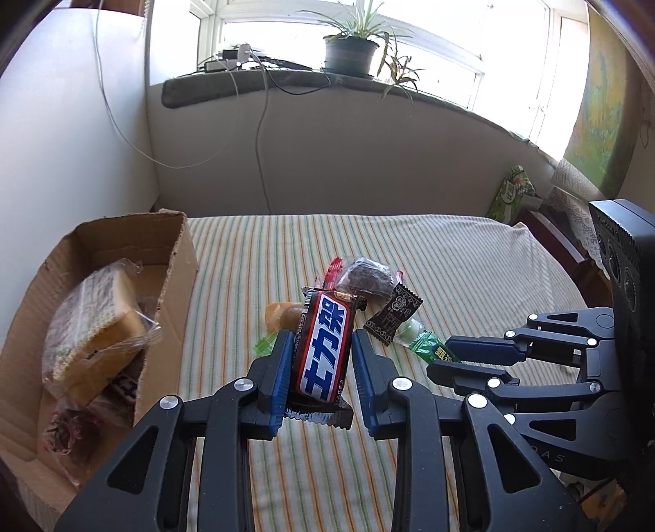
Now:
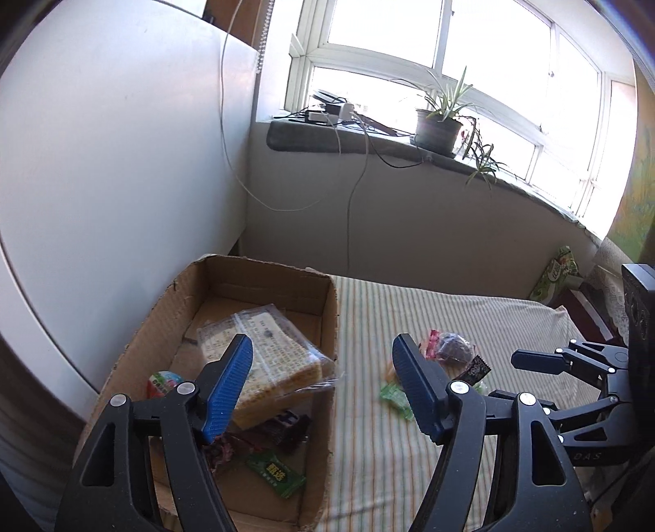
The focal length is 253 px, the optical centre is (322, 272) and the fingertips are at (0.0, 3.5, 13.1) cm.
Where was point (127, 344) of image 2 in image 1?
[9, 333]
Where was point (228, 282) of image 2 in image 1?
[102, 249]
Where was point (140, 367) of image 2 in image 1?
[25, 354]
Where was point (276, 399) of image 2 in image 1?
[86, 364]
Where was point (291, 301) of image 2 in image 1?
[159, 253]
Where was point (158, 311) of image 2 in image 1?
[32, 294]
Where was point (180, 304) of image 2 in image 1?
[56, 283]
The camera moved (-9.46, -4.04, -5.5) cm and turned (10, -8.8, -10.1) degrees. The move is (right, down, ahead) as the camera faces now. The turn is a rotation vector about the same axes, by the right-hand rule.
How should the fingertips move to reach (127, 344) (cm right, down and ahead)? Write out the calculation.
Same point in image 1: (9, 333)
Lens distortion: too large to triangulate
Estimated depth ≈ 15.9 cm
Right of the camera ≈ -16.4 cm
Down from the camera ≈ 6.1 cm
Offset = (right, down, depth) − fingertips = (-16.4, 6.1, 15.9) − (0.0, 3.5, 13.1) = (-16.4, 2.6, 2.8) cm
Would closing now pinch that exact spot? no
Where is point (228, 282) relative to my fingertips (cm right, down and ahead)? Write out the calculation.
Same point in image 1: (102, 249)
Lens distortion: too large to triangulate
Estimated depth ≈ 29.9 cm
Right of the camera ≈ -11.8 cm
Down from the camera ≈ 1.3 cm
Offset = (right, down, depth) − fingertips = (-11.8, 1.3, 29.9) − (0.0, 3.5, 13.1) = (-11.8, -2.2, 16.8) cm
Would closing now pinch that exact spot? no
